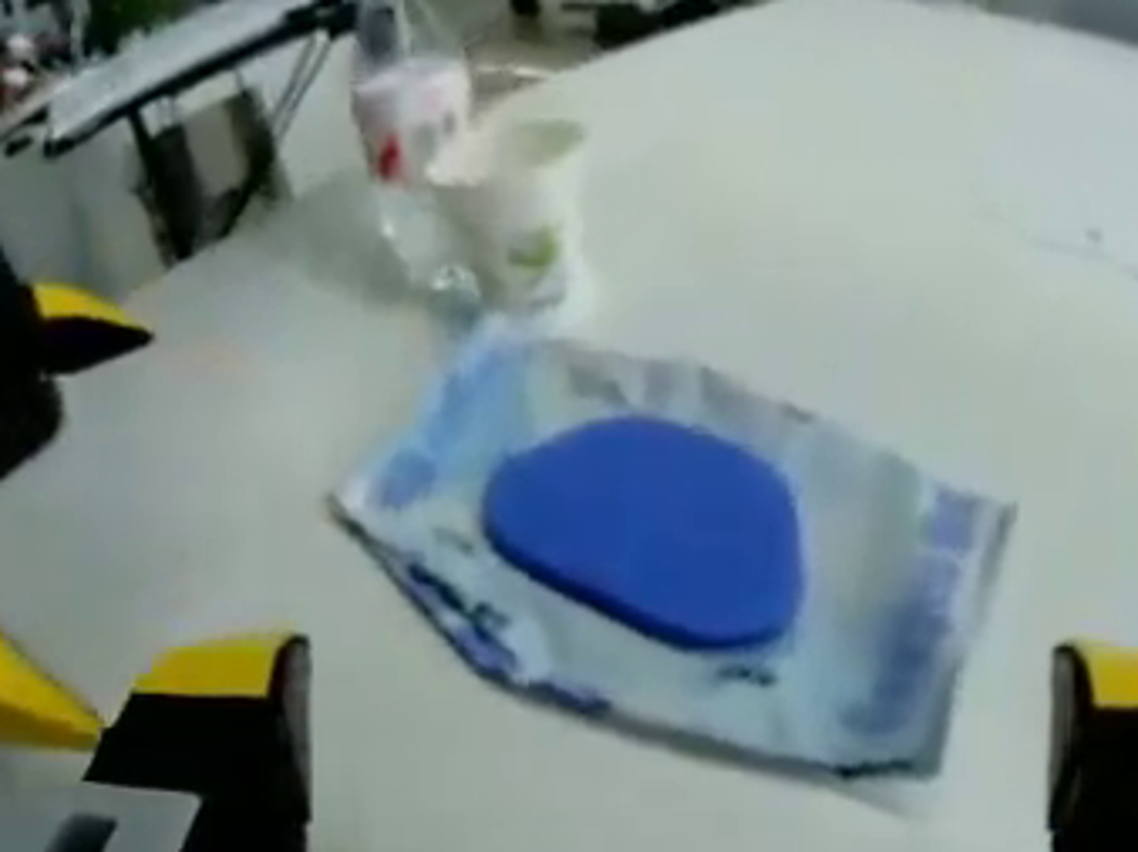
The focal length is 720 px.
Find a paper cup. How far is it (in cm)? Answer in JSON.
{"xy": [506, 180], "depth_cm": 27.3}
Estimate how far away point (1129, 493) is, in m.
0.215
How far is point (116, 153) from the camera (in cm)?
123.6
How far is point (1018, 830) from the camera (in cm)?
13.4
